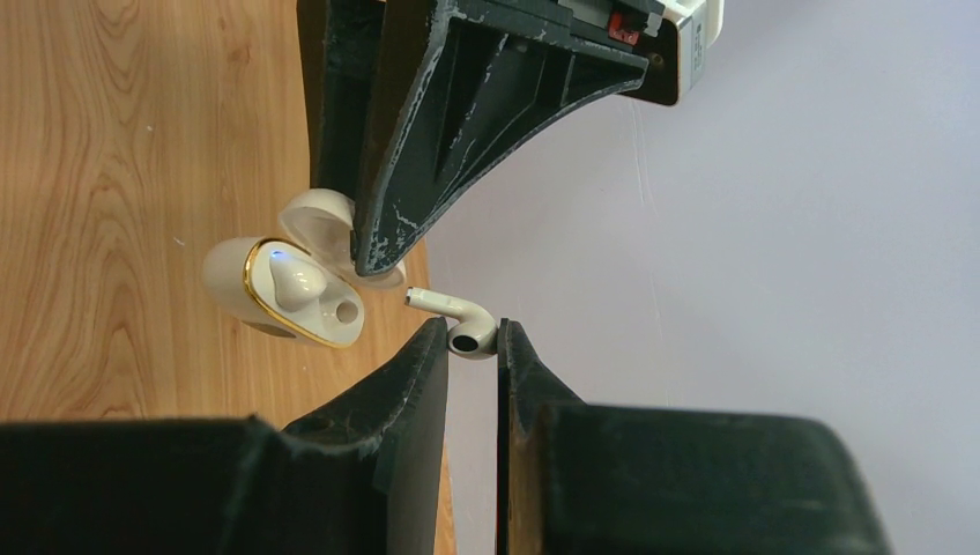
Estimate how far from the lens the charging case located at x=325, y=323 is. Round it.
16 cm.
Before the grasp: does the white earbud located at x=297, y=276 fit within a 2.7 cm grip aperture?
Yes.
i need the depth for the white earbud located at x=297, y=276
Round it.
15 cm.
